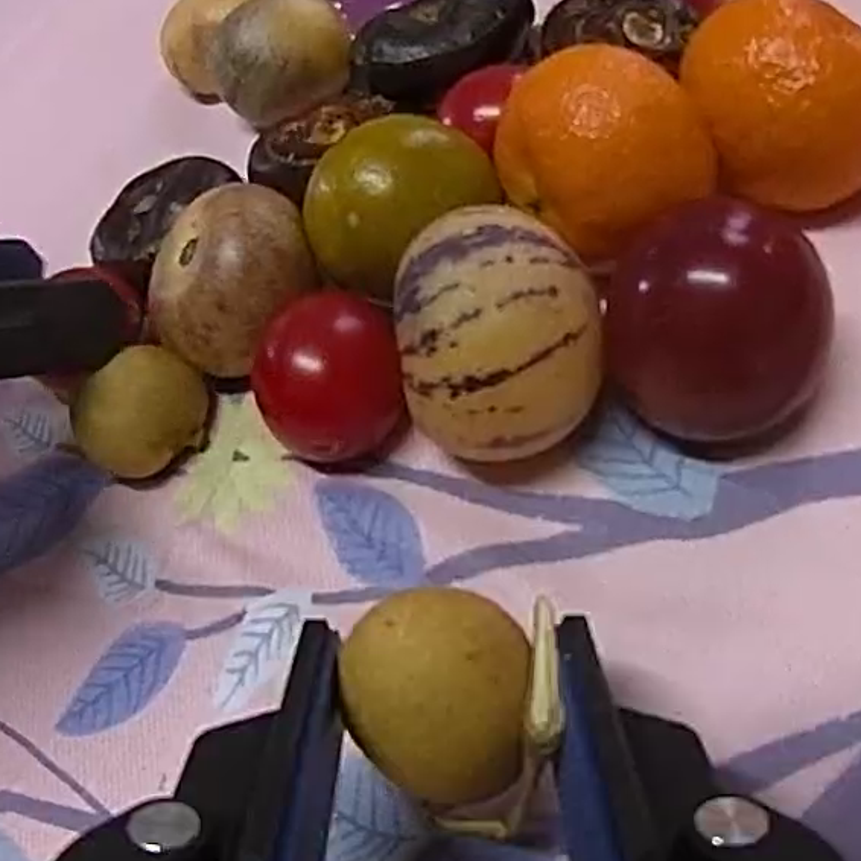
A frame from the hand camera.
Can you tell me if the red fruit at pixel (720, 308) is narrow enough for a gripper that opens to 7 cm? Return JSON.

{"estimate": true}

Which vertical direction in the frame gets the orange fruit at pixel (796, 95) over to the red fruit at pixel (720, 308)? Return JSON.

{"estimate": "down"}

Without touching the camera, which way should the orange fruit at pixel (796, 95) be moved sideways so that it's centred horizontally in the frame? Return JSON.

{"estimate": "left"}

